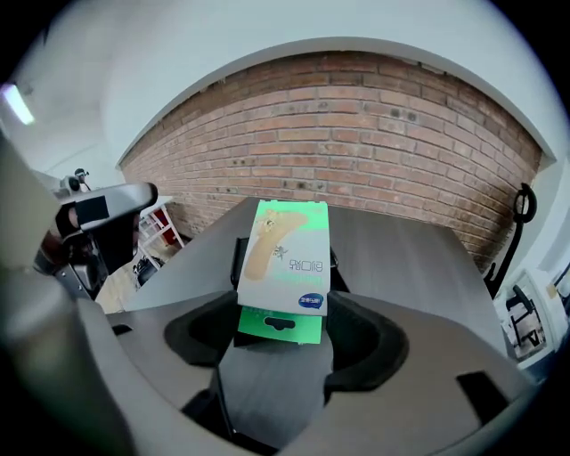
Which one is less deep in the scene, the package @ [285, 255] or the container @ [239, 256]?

the package

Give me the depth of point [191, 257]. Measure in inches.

16 inches

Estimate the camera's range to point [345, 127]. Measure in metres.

0.44 metres

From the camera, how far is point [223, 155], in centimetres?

71 centimetres

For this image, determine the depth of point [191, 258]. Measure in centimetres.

40 centimetres

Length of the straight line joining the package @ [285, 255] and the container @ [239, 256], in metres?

0.25 metres

